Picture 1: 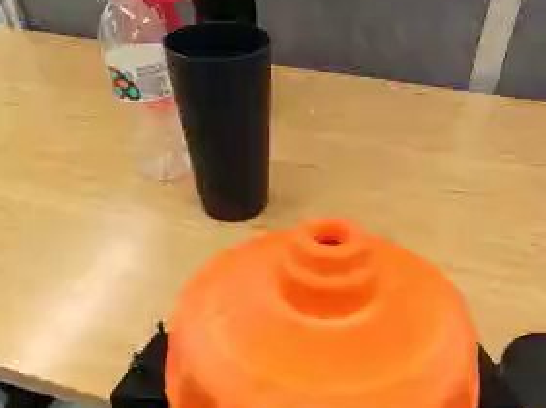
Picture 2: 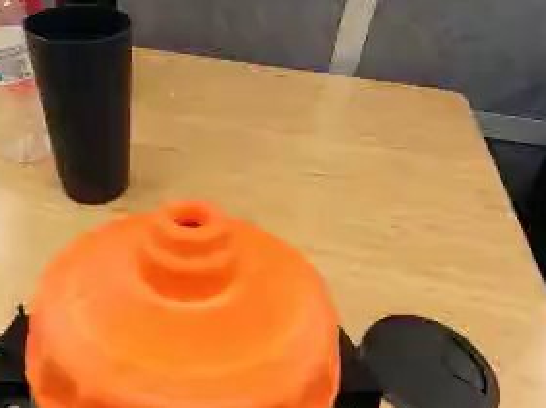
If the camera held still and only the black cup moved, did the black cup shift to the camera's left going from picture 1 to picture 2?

yes

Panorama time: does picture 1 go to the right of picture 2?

no

